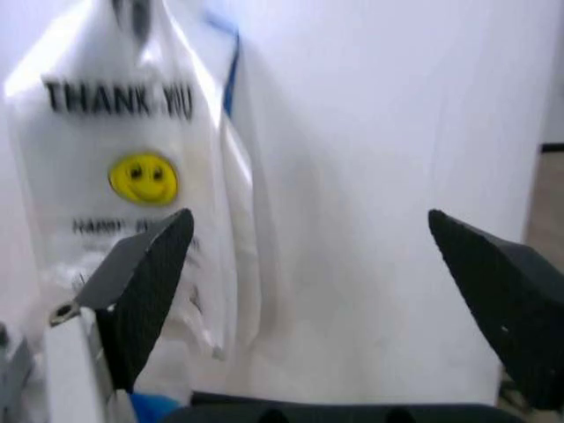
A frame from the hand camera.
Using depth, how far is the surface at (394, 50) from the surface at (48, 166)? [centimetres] ~46.5 cm.
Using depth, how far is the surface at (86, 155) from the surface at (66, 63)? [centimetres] ~9.0 cm.
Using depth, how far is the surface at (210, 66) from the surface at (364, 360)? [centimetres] ~40.0 cm.
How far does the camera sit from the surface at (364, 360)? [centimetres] ~46.5 cm.
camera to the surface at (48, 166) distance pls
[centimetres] ~38.0 cm.
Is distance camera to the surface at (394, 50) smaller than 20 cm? No.
